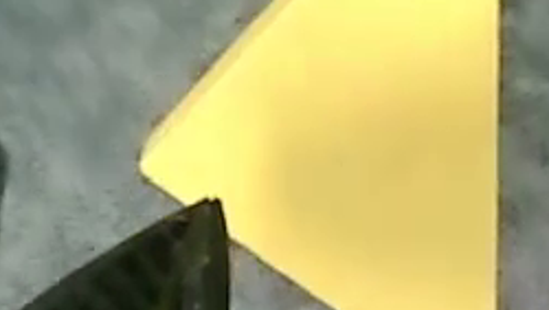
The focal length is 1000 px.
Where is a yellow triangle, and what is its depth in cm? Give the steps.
Pixel: (341, 130)
Opposite edges: (195, 89), (498, 93)
Apparent span = sqrt((498 - 195)^2 + (93 - 89)^2) = 303 px
Real span ≈ 4.4 cm
Distance = focal length * real span / apparent span = 1000 * 4.4 / 303 = 14.5 cm
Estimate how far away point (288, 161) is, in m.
0.148
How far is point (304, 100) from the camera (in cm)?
14.3
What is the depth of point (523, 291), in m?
0.167
